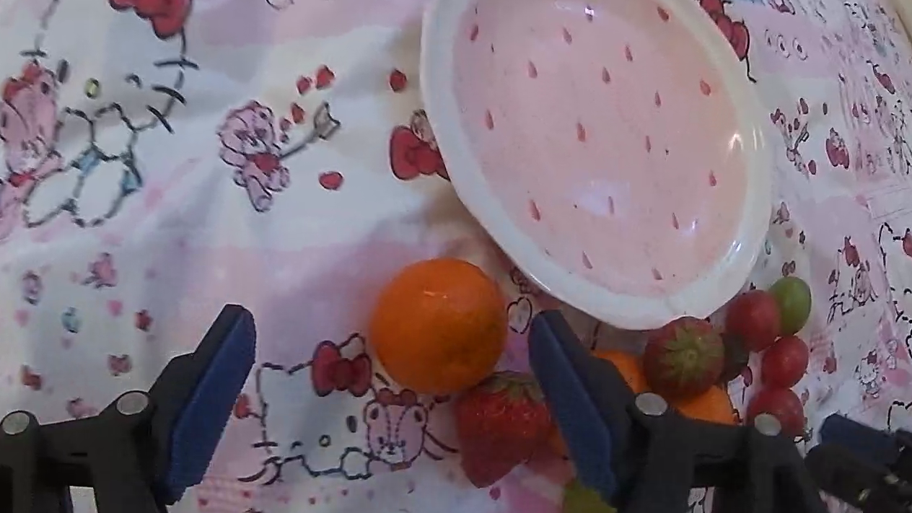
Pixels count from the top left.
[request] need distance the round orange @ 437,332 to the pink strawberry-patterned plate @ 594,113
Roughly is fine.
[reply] Approx. 0.14 meters
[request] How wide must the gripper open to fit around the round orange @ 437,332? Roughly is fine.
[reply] Approx. 0.04 meters
